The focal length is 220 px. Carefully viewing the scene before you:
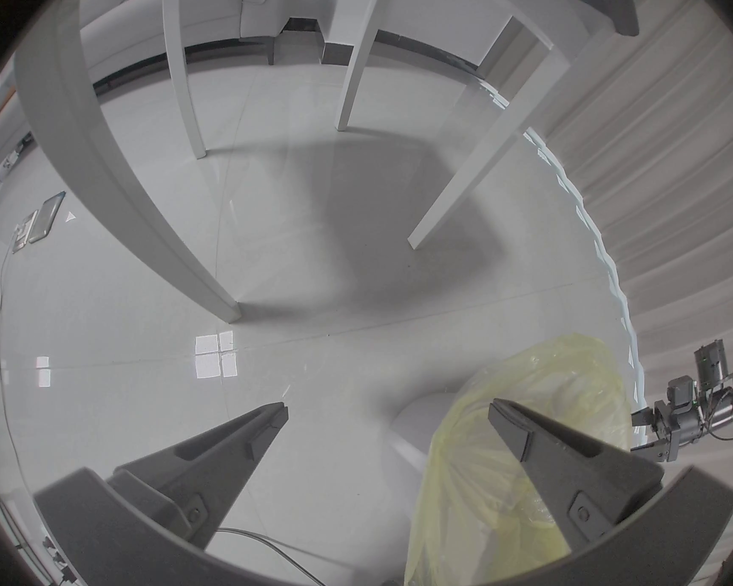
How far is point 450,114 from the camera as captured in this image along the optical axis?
687mm

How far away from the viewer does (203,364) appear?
0.26 metres

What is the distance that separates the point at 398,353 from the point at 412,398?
74mm

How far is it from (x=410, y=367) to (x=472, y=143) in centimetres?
78.8

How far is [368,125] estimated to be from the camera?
20.27 inches

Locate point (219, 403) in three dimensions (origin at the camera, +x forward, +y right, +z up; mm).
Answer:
(246, -200, -146)

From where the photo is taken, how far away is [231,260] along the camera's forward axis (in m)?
0.32

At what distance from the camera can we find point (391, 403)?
306 millimetres

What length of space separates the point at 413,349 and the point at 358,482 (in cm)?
22.0

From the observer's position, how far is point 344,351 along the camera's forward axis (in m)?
0.32

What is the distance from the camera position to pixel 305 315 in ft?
1.05

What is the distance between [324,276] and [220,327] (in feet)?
0.57

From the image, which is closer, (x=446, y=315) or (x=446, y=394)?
(x=446, y=394)

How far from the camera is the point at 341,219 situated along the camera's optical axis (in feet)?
1.28

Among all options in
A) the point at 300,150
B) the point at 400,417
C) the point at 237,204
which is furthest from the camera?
the point at 300,150

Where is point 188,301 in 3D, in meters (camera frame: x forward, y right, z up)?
(0.279, -0.265, -0.011)

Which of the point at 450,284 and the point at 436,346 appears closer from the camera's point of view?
the point at 436,346

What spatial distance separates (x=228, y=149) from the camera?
38.2 centimetres

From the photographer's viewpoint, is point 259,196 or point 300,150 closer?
point 259,196

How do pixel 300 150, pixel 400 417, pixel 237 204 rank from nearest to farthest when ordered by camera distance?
pixel 400 417 → pixel 237 204 → pixel 300 150

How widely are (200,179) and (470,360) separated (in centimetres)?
61.9

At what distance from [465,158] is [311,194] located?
0.51m

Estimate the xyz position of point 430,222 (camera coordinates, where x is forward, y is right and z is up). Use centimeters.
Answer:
(34.1, 10.3, 11.6)
